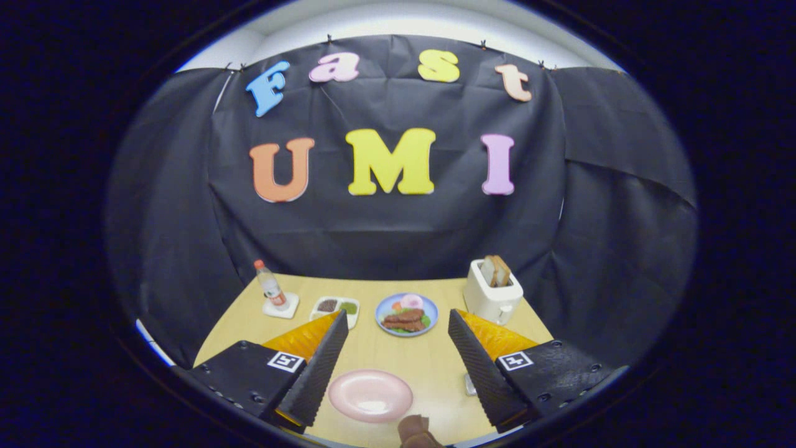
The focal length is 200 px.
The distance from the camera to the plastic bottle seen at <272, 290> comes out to 51.3 centimeters.
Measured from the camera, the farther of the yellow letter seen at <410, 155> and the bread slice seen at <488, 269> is the yellow letter.
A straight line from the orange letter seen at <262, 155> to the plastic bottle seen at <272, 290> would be 67.6 centimeters long.
